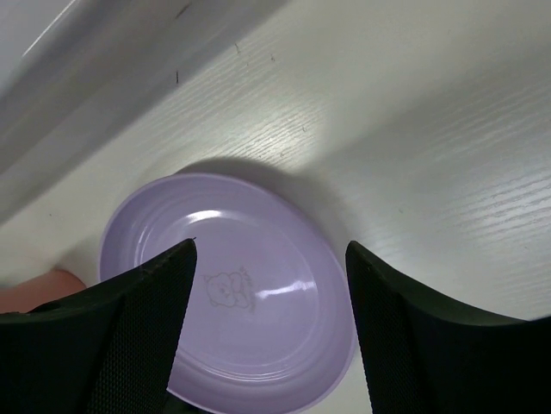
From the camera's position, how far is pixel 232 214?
242 millimetres

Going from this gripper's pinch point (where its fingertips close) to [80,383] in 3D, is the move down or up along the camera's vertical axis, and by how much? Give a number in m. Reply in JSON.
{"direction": "down", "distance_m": 0.017}

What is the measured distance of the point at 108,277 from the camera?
28.5cm

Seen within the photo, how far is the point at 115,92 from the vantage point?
23.7 cm

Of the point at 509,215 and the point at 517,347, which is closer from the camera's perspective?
the point at 517,347

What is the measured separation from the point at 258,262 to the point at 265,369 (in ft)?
0.32

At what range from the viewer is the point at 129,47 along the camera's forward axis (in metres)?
0.22

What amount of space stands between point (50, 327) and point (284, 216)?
181 millimetres

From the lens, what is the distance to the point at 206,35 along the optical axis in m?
0.21

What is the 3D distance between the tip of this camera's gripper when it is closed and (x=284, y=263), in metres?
0.10

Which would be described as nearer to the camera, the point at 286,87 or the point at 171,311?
the point at 171,311

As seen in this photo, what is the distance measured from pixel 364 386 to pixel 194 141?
8.82 inches

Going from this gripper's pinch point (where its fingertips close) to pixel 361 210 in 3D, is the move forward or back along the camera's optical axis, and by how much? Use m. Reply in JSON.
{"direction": "forward", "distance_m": 0.069}

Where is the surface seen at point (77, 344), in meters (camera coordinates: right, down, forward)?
(-0.040, 0.027, 0.065)

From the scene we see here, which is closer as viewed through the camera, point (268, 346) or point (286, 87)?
point (286, 87)

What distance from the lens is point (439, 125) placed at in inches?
7.56

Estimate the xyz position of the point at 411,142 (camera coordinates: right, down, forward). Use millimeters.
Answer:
(75, -36, 199)

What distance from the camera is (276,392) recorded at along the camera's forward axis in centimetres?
27.9

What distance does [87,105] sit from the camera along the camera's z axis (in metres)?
0.24

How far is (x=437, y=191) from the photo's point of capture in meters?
0.20

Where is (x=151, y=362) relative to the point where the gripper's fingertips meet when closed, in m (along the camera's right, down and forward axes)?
(-0.033, 0.028, -0.049)

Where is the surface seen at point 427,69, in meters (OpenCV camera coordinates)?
(0.080, -0.074, 0.185)

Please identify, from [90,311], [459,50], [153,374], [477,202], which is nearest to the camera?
[90,311]

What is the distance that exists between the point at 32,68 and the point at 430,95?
0.28 metres

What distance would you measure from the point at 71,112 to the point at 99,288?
0.21 meters

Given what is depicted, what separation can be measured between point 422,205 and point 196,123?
6.16 inches

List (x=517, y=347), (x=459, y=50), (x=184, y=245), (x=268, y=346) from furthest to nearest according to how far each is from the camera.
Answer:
(x=268, y=346) > (x=459, y=50) > (x=184, y=245) > (x=517, y=347)
